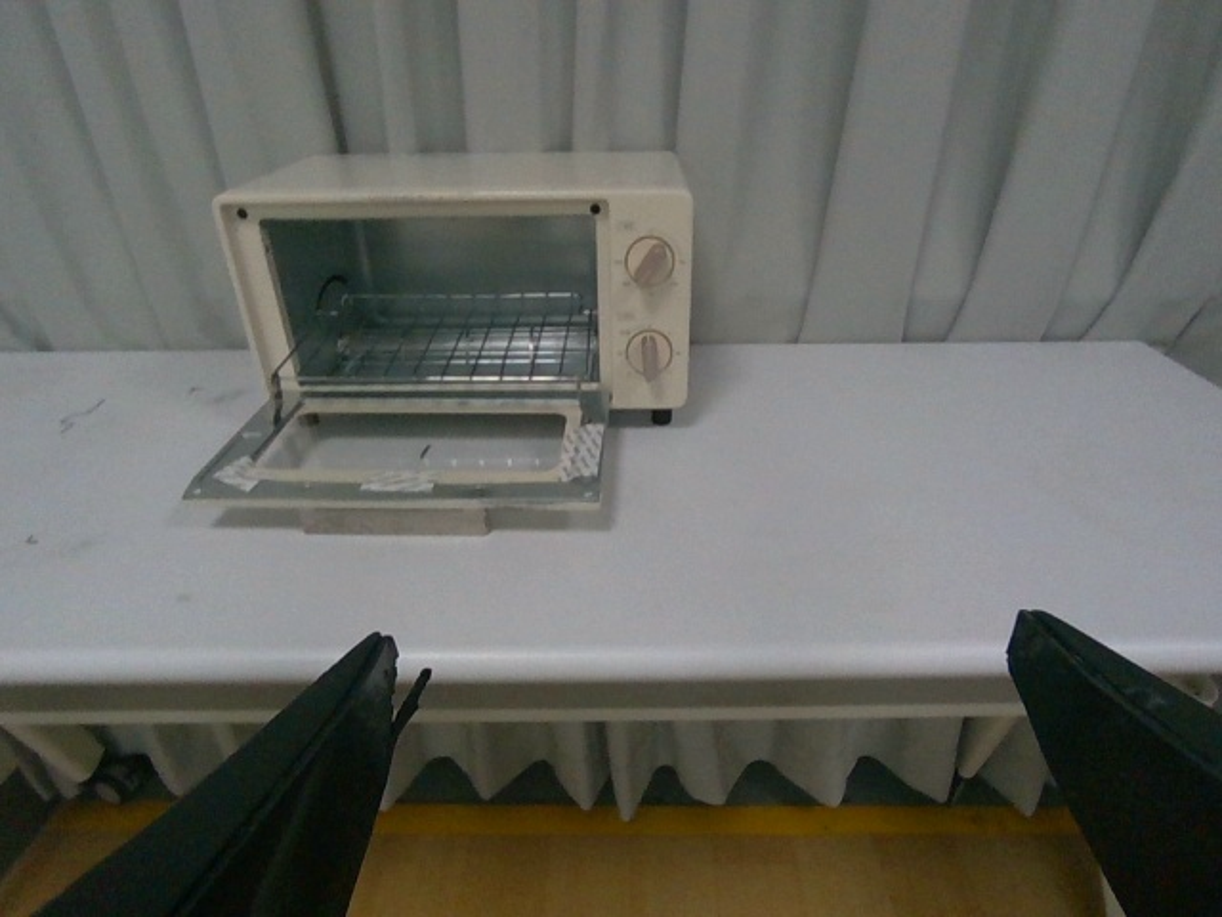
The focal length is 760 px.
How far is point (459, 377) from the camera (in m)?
0.67
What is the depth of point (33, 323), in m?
0.83
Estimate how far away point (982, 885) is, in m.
1.05
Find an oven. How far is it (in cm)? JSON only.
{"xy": [455, 314], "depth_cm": 76.7}
